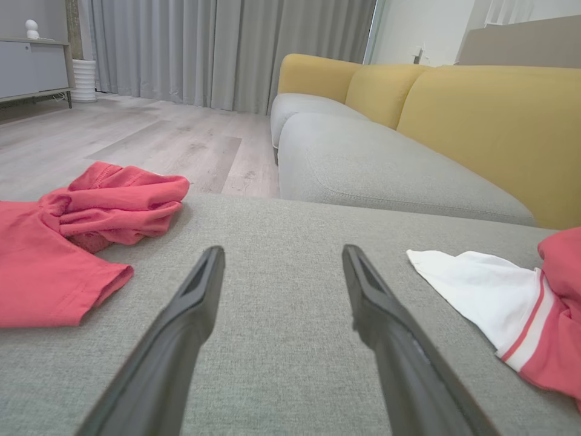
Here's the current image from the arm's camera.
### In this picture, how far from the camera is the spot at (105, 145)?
171.6 cm.

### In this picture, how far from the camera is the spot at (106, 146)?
169.9 cm.

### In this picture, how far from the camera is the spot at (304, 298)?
23.7 cm.

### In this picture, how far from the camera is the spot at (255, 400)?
16.1 cm.

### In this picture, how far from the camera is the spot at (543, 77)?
84.2 cm.

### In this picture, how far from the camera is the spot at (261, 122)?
316.4 cm.

